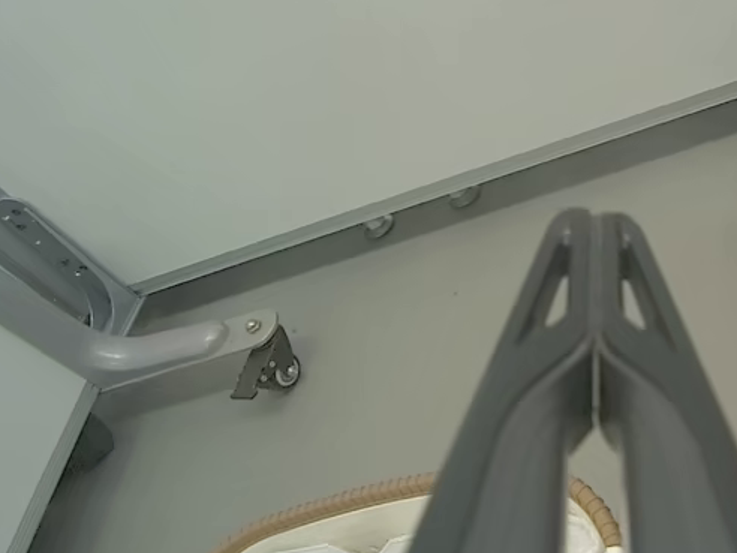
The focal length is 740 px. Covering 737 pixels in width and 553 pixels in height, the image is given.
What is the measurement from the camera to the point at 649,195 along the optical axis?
0.69 meters

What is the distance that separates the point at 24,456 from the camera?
2.560ft

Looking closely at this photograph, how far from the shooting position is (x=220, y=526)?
29.64 inches

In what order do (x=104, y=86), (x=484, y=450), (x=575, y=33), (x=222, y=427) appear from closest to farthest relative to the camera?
(x=484, y=450), (x=575, y=33), (x=104, y=86), (x=222, y=427)

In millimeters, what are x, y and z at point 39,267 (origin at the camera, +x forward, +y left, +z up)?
(898, 340, 15)

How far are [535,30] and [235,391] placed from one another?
0.45 m

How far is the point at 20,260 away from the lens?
0.88 meters

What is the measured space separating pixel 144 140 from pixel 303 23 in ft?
0.72

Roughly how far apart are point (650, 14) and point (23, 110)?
0.59m

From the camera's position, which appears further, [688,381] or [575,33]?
[575,33]

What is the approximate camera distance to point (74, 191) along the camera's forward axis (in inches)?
33.30

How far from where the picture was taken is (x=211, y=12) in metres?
0.66

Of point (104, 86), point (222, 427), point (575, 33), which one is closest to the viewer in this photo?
point (575, 33)

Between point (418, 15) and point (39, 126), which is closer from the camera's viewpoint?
point (418, 15)

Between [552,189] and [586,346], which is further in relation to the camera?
[552,189]

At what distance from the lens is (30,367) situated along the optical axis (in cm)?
80.1

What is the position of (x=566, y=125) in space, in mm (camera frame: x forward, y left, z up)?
(691, -191, 146)

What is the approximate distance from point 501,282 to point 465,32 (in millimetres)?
253

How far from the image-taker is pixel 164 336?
820mm

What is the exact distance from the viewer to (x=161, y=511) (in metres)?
0.81

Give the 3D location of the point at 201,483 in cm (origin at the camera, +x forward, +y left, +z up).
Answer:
(80.2, 15.1, -19.5)

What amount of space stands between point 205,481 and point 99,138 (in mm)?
348

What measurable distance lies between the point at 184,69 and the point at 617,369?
69.5 cm
